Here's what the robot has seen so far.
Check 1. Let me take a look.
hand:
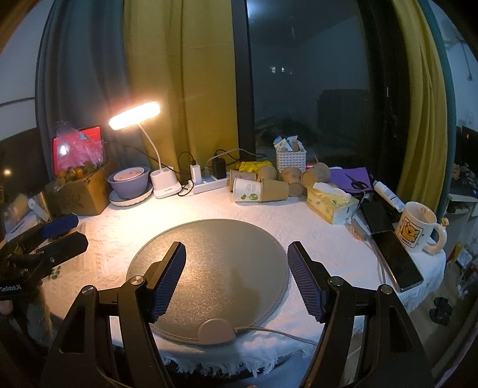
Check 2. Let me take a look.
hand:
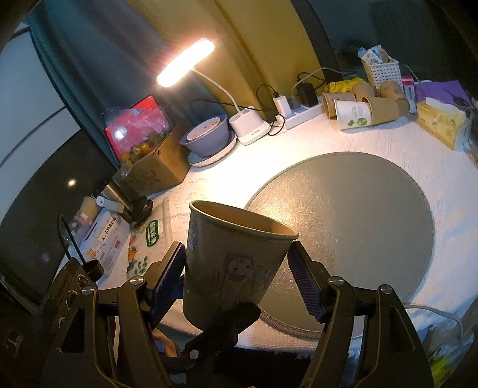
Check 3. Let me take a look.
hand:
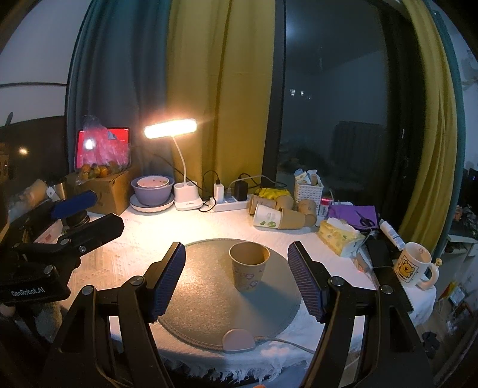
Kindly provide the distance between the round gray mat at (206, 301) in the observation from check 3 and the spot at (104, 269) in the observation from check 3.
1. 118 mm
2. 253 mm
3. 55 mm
2. 253 mm

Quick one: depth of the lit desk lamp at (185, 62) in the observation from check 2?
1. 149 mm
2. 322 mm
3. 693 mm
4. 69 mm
2. 322 mm

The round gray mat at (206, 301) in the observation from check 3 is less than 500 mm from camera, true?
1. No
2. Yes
2. Yes

